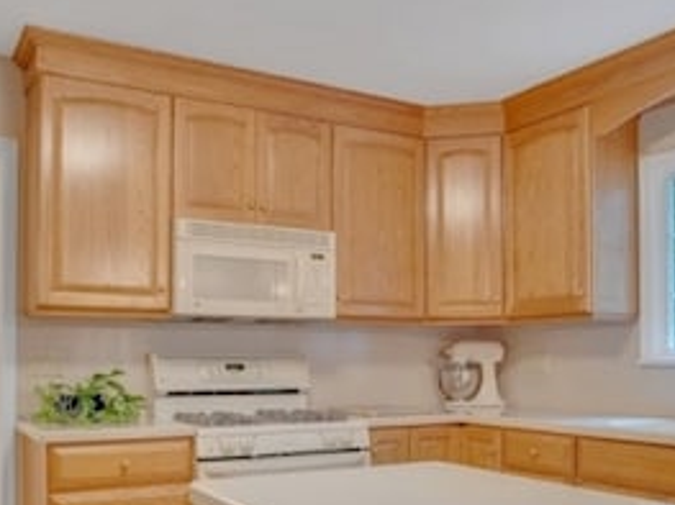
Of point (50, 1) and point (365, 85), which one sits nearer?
point (50, 1)

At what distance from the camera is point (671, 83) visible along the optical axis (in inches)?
128

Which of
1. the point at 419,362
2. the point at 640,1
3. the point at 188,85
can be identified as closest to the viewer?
the point at 640,1

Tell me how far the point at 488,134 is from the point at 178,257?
168cm

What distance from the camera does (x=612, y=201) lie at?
3654 millimetres

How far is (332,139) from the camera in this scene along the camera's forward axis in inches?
153

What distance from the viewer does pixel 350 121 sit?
12.9 feet

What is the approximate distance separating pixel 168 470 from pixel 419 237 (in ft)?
5.76

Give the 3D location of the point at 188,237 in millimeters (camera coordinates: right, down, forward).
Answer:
(-622, -51, 3425)

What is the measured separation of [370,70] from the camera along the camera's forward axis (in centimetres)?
364

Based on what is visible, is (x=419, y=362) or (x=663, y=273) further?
(x=419, y=362)

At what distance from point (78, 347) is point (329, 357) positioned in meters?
1.23

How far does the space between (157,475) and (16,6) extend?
176 cm

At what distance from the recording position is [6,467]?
3.28 m

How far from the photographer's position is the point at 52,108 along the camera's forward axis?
325 cm

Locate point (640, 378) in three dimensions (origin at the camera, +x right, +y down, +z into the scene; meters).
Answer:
(1.37, 0.57, 3.55)

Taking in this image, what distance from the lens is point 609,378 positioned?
3.70 meters

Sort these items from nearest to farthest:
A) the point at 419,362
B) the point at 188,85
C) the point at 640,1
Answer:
1. the point at 640,1
2. the point at 188,85
3. the point at 419,362

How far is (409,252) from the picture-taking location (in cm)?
403

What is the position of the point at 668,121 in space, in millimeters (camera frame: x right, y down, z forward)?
(1471, -564, 3636)

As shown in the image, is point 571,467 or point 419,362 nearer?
point 571,467

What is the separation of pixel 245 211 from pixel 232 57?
24.9 inches

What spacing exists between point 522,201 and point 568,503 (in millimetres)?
2639
